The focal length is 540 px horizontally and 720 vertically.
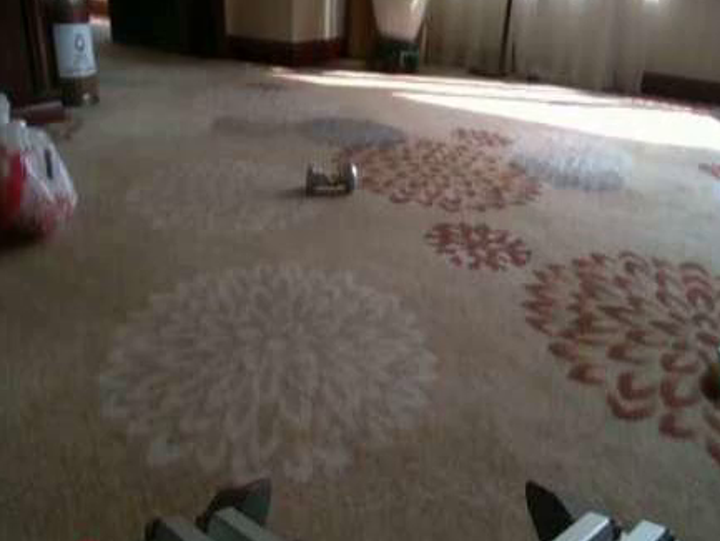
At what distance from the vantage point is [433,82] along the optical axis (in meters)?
2.816

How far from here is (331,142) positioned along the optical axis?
65.38 inches

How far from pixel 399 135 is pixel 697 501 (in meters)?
1.360

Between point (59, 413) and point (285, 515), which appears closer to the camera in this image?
point (285, 515)

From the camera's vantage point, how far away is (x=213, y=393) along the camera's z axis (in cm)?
63.1

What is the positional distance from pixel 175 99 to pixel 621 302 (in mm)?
1690

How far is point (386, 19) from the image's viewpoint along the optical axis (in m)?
2.883

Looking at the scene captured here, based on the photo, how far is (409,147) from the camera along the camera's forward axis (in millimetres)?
1672

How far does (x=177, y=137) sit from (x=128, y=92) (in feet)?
2.009

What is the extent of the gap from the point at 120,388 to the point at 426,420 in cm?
35.4

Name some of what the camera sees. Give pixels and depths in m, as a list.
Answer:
- small amber bottle (330,178): 1.248 m
- white-pink bag (20,178): 0.882 m

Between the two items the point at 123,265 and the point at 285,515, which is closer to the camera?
the point at 285,515

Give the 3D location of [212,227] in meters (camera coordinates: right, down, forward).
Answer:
(-0.286, -0.062, 1.053)

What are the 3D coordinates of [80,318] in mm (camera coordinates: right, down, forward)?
(-385, 50, 747)

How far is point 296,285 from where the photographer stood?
87.1 centimetres

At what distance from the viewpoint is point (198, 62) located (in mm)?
2838

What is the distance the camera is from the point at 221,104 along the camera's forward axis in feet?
6.650

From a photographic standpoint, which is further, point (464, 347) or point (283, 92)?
point (283, 92)
